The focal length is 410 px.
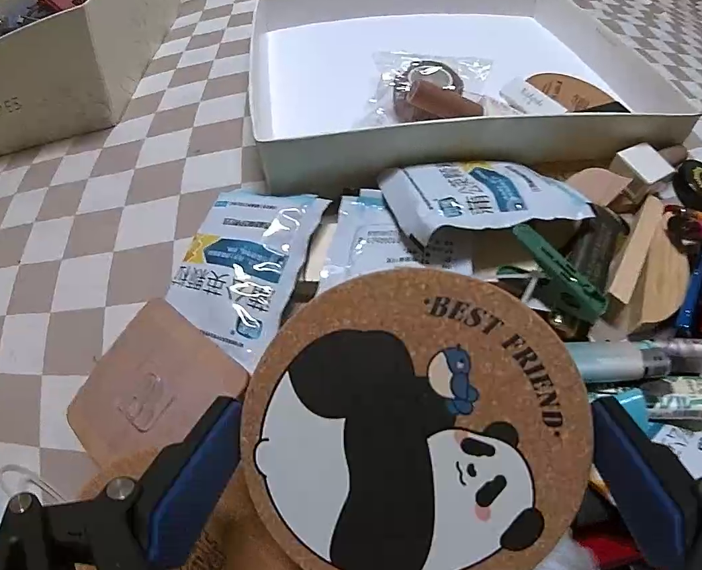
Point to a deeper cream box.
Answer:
(46, 80)

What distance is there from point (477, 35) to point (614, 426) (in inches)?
15.41

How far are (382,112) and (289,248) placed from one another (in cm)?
12.3

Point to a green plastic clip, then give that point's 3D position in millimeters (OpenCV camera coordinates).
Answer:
(556, 261), at (83, -10, 153)

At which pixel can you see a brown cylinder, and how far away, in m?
[442,103], 0.214 m

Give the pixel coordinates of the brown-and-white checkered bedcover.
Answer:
[46, 254]

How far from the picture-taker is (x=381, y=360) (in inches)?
3.97

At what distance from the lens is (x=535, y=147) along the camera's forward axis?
21.0 centimetres

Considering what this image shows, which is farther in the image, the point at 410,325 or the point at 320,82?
the point at 320,82

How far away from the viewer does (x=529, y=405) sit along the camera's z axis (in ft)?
0.299

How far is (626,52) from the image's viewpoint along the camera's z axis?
262mm

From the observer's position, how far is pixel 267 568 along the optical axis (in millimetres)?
105

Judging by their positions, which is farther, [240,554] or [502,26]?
[502,26]

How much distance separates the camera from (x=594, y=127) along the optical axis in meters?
0.202

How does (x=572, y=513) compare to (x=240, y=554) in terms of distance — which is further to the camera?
(x=240, y=554)

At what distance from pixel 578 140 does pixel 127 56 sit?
1.217ft

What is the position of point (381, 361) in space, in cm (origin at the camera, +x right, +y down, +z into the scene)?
(0.7, 1.9, 10.1)

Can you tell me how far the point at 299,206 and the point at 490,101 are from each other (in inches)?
5.27

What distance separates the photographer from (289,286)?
0.180 metres

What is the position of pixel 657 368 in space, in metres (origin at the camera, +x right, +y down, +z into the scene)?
(0.128, 0.036, 0.136)

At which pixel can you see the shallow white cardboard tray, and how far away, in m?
[308,147], 0.190 m

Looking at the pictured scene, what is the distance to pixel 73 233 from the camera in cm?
22.0
